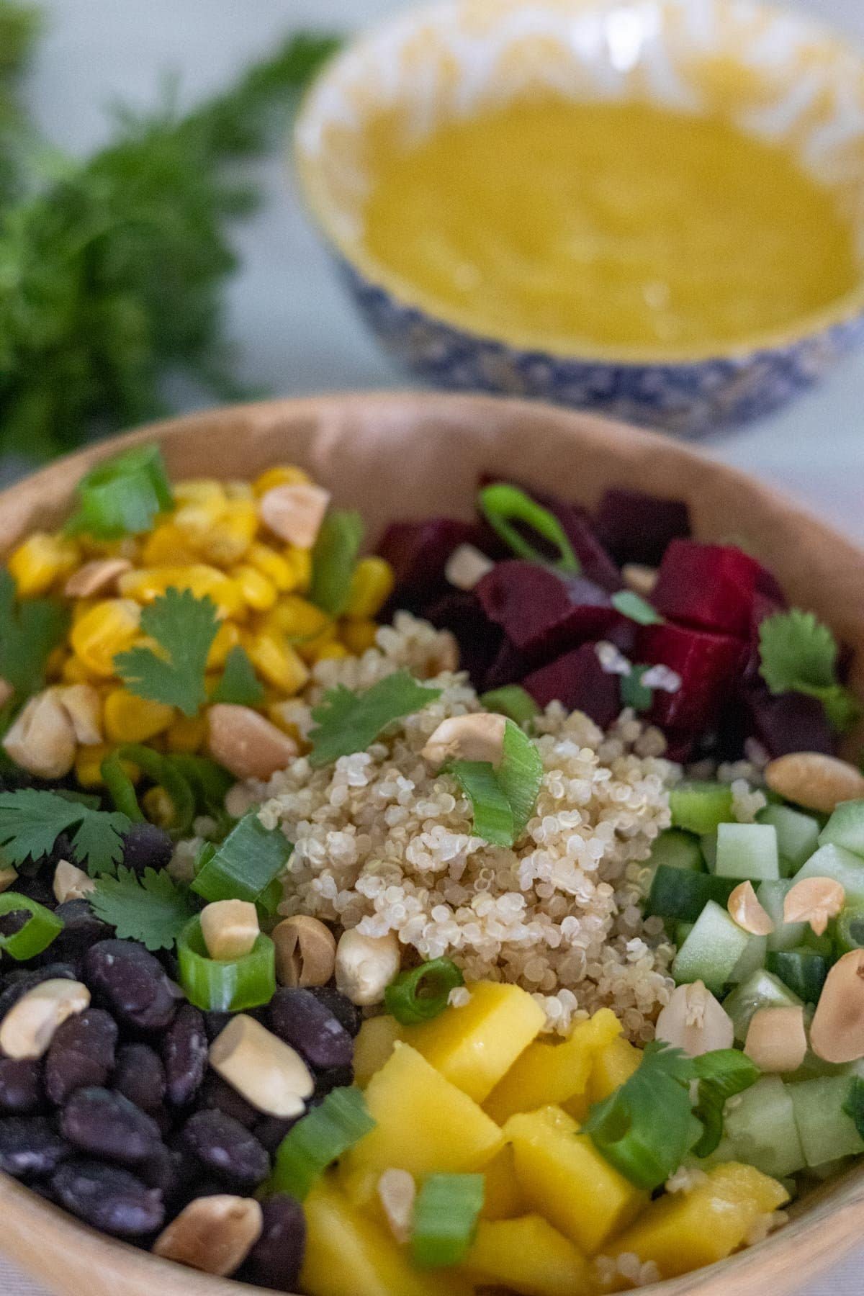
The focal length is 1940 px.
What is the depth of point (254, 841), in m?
0.258
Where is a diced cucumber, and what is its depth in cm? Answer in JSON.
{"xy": [766, 1127], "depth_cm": 24.0}
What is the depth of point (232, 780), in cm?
28.3
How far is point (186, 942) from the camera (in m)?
0.246
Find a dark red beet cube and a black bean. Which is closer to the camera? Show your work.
Dark red beet cube: at (695, 672), depth ~ 28.3 cm
Black bean: at (109, 1198), depth ~ 22.2 cm
Comparison: 22.2 < 28.3
Closer to the camera: black bean
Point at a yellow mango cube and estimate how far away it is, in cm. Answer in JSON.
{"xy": [703, 1220], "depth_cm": 22.8}
